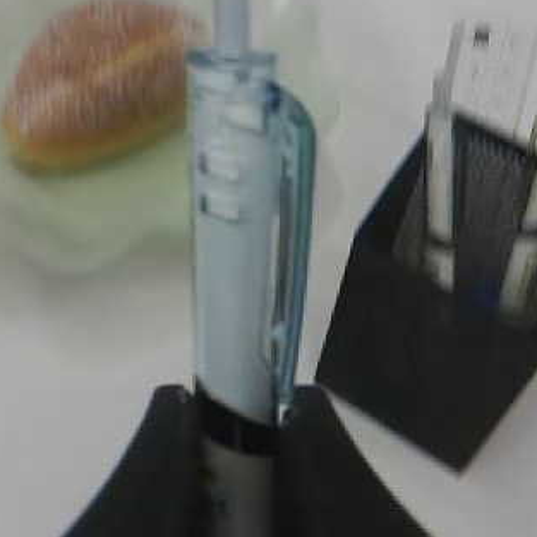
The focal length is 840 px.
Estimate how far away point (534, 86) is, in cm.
47.5
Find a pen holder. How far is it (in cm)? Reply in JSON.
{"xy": [428, 359], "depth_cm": 30.4}
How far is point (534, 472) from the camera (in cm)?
35.1
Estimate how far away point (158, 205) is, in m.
0.42
